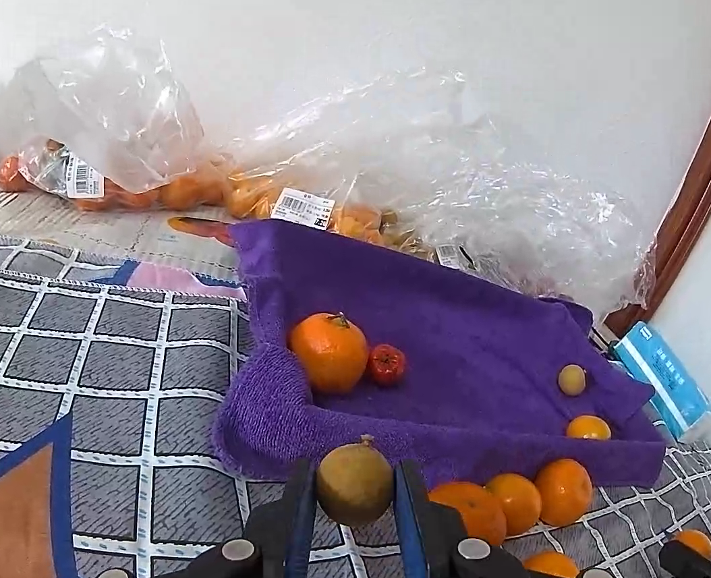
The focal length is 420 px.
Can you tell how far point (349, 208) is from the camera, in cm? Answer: Approximately 39.9 cm
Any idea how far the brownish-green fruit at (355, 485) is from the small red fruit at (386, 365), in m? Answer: Approximately 0.135 m
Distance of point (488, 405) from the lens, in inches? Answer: Approximately 10.6 in
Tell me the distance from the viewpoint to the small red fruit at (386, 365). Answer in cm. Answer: Approximately 23.3 cm
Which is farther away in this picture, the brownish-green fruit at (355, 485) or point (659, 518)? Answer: Point (659, 518)
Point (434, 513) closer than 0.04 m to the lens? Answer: No
